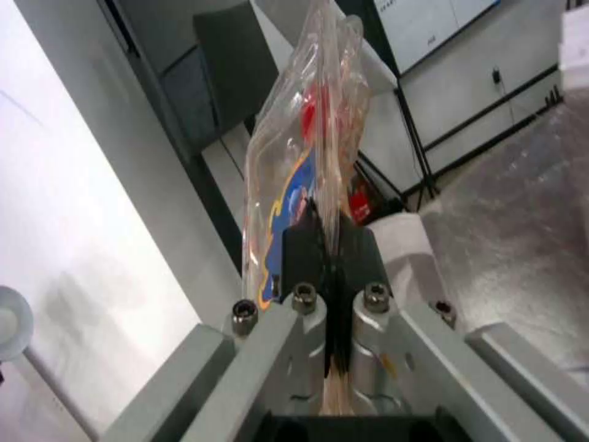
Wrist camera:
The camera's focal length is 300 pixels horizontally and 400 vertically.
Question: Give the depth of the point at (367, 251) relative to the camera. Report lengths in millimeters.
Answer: 113 millimeters

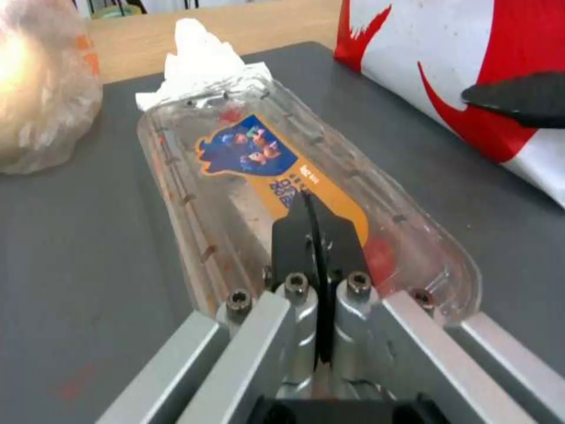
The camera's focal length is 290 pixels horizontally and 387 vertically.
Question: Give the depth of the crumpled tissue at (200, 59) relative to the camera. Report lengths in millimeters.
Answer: 298 millimeters

